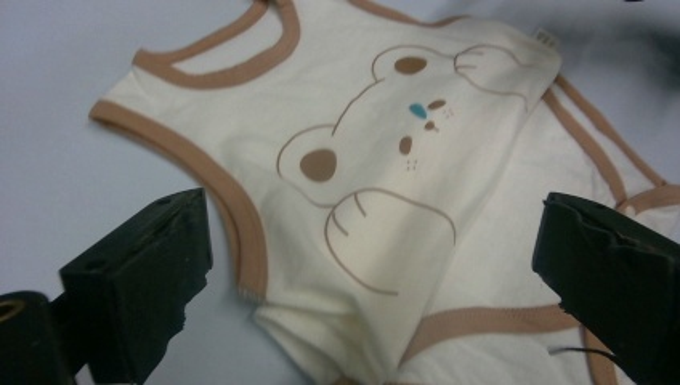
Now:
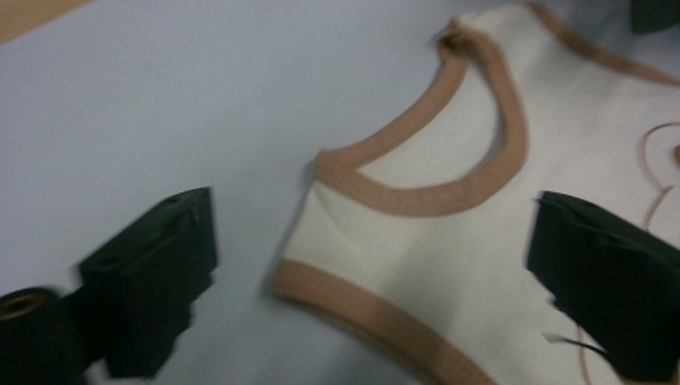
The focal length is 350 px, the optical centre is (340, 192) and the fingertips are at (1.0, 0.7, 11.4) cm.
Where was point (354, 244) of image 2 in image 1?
[152, 98]
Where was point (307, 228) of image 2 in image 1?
[121, 86]
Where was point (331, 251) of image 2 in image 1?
[135, 99]
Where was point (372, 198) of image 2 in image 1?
[173, 77]
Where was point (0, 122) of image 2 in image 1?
out of view
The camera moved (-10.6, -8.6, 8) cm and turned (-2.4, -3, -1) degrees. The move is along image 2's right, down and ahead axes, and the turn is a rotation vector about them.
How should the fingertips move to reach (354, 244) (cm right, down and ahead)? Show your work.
In image 1: (152, 98)
Lens distortion: small
Without the rotation = (152, 98) rotated by (2.4, 3, 1) degrees = (175, 82)
Disparity in x = 175 - 354 = -179 px
Pixels from centre = 175 - 340 = -165 px
Depth = (focal length · move right - pixels from centre · move ahead) / disparity = (350 · (-10.6) - (-165) · 8) / (-179) = (-3710 - (-1320)) / (-179) = -2390 / (-179) = 13.4 cm
Right of the camera = (x - centre x) · depth / focal length = (354 - 340) · 13.4 / 350 = 0.5 cm
Down from the camera = (y - centre y) · depth / focal length = (244 - 192) · 13.4 / 350 = 2.0 cm
From the fingertips = (right, down, depth) - fingertips = (0.5, 2.0, 13.4) - (1.0, 0.7, 11.4) = (-0.5, 1.3, 2.0) cm
Between the fingers? no
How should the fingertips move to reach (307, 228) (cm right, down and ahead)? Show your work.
In image 1: (121, 86)
Lens distortion: small
Without the rotation = (121, 86) rotated by (2.4, 3, 1) degrees = (145, 70)
Disparity in x = 145 - 307 = -162 px
Pixels from centre = 145 - 340 = -195 px
Depth = (focal length · move right - pixels from centre · move ahead) / disparity = (350 · (-10.6) - (-195) · 8) / (-162) = (-3710 - (-1560)) / (-162) = -2150 / (-162) = 13.3 cm
Right of the camera = (x - centre x) · depth / focal length = (307 - 340) · 13.3 / 350 = -1.3 cm
Down from the camera = (y - centre y) · depth / focal length = (228 - 192) · 13.3 / 350 = 1.4 cm
From the fingertips = (right, down, depth) - fingertips = (-1.3, 1.4, 13.3) - (1.0, 0.7, 11.4) = (-2.3, 0.7, 1.9) cm
Between the fingers? no
